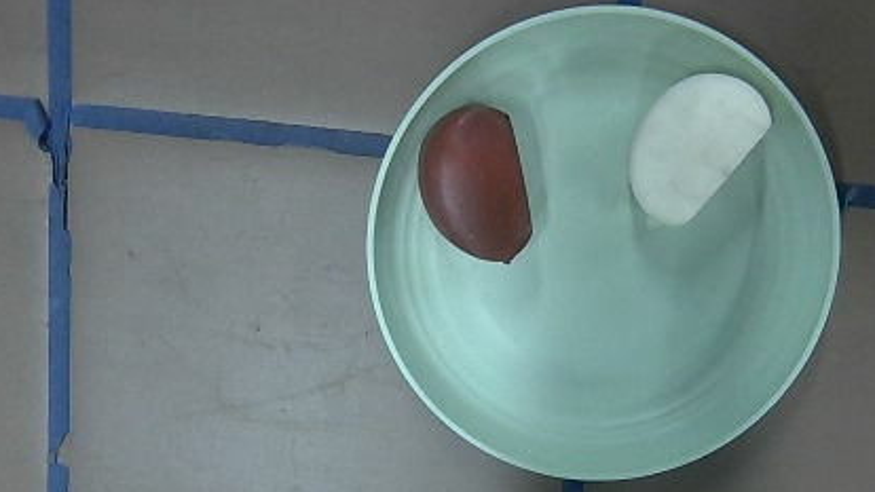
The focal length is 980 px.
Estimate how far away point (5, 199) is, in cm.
43.1
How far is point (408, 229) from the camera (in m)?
0.423
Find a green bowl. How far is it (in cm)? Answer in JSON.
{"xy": [611, 355], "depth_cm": 44.6}
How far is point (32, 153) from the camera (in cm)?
42.6
